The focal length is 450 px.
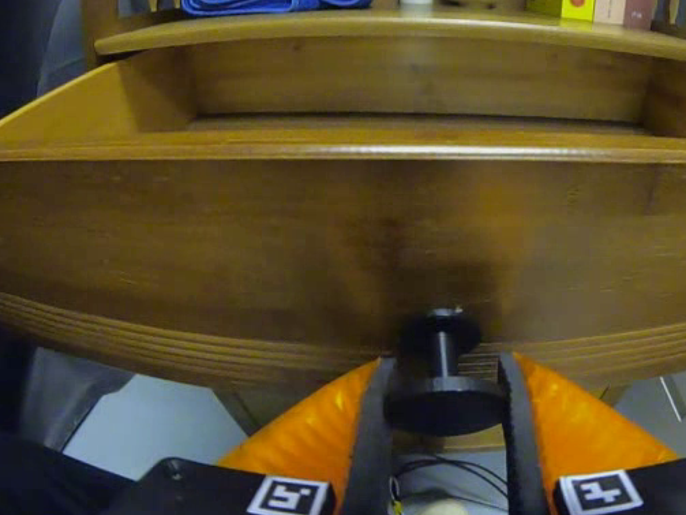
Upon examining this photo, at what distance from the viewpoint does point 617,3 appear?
358mm

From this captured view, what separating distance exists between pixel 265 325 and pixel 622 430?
12.2 centimetres

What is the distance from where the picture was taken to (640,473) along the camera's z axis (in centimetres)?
6.4

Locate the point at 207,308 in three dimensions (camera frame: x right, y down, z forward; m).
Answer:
(-0.051, 0.022, 0.161)

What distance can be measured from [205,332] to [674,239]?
0.575 feet

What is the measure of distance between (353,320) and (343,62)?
35.9 centimetres

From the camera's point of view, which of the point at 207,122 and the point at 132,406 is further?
the point at 132,406

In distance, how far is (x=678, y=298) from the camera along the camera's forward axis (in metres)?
0.133

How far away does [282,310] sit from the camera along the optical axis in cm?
15.5

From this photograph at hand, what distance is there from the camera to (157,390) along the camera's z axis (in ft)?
3.454

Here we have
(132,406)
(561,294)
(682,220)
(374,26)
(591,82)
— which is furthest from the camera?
(132,406)

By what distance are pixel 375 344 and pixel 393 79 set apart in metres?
0.356

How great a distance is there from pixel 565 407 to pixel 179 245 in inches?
5.06

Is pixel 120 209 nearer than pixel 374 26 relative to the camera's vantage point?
Yes

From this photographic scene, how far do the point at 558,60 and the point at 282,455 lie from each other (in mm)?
458

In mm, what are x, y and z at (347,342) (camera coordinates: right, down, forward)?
(0, 35, 161)

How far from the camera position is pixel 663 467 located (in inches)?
2.48

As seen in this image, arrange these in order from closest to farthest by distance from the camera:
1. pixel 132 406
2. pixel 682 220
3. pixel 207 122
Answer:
1. pixel 682 220
2. pixel 207 122
3. pixel 132 406

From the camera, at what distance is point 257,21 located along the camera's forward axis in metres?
0.303

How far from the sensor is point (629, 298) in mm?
135

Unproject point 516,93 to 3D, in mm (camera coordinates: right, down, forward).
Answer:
(176, -194, 409)

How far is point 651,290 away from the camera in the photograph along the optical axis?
0.131 metres

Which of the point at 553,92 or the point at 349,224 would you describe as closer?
the point at 349,224
